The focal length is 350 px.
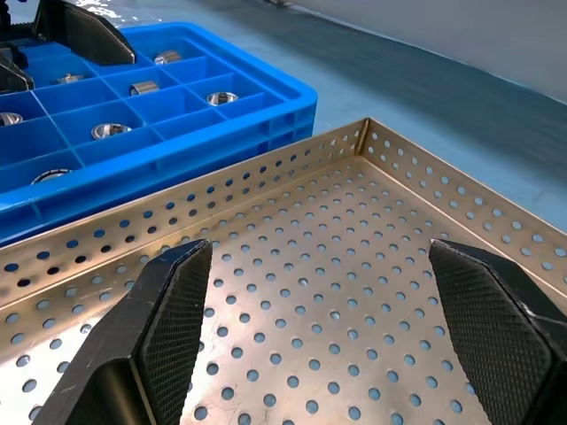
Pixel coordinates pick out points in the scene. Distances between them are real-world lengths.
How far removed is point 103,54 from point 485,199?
0.286m

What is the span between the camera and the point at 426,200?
0.961ft

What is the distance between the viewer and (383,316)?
0.691 feet

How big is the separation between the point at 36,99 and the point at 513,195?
419 mm

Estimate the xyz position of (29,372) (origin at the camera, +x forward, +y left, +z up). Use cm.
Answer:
(16.7, 12.1, -7.7)

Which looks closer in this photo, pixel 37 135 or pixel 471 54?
pixel 37 135

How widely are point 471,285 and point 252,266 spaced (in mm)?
160

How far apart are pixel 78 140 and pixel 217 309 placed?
7.39 inches

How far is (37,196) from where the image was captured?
179 millimetres

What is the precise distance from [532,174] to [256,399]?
0.328m

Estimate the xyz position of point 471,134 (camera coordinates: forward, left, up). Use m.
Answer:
(0.382, -0.210, 0.088)

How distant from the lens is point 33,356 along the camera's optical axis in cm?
17.3

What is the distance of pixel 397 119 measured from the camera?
39.2 centimetres

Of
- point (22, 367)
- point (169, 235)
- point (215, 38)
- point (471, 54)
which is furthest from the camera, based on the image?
point (471, 54)

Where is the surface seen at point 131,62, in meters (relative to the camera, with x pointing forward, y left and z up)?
(0.215, 0.092, 0.094)

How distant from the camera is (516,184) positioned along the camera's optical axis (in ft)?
1.050

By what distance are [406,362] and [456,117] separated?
0.321m

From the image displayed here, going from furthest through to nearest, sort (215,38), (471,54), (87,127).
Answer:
1. (471,54)
2. (215,38)
3. (87,127)

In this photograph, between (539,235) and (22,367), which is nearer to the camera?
(22,367)

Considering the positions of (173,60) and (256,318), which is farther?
(173,60)

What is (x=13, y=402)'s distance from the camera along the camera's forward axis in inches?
6.20

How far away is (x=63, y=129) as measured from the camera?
0.270m

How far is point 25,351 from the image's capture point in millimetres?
174
